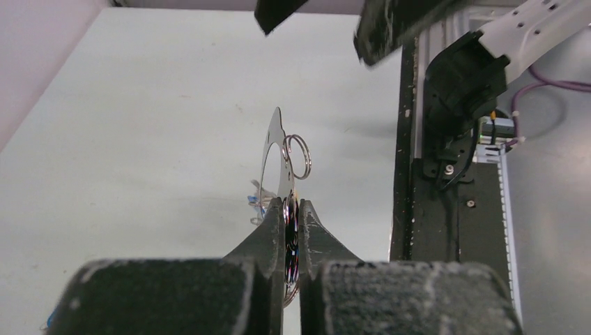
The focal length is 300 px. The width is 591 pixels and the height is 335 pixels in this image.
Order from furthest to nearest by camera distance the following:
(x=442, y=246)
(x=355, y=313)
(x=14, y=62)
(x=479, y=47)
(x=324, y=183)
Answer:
(x=14, y=62), (x=324, y=183), (x=442, y=246), (x=479, y=47), (x=355, y=313)

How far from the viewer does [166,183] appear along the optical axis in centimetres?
48.4

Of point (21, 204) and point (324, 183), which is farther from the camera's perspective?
point (21, 204)

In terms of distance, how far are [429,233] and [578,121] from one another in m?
0.302

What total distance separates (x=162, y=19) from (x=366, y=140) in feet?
1.793

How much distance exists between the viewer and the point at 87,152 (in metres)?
0.529

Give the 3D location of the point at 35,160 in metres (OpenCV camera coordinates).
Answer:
(-0.470, -0.013, 0.532)

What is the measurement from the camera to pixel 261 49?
598 mm

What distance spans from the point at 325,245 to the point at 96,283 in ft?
0.207

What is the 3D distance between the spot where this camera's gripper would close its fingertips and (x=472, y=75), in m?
0.310

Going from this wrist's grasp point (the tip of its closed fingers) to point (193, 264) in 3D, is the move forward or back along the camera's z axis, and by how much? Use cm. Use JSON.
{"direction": "back", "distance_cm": 11.5}

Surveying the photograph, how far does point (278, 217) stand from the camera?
11.4cm

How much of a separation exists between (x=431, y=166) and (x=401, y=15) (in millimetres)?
374

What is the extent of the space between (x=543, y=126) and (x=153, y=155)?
0.629 metres

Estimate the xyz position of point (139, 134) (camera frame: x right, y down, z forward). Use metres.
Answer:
(-0.284, -0.060, 0.535)

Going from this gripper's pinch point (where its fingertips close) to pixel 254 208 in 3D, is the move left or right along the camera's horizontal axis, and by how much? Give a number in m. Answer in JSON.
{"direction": "left", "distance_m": 0.064}

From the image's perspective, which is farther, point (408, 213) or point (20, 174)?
point (20, 174)

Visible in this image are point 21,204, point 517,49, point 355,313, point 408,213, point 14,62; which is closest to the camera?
point 355,313

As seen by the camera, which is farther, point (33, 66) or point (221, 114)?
point (33, 66)

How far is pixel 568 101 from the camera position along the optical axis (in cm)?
47.2

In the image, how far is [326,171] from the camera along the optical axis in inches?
18.28

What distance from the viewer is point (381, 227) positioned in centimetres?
41.9

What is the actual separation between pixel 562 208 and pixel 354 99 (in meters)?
0.333

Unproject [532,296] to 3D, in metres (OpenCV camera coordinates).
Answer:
(0.283, 0.155, 0.358)

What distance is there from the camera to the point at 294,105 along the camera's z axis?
52.7cm

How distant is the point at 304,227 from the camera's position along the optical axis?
0.341ft

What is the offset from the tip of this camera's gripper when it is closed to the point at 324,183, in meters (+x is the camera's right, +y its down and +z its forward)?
(0.042, 0.005, 0.307)
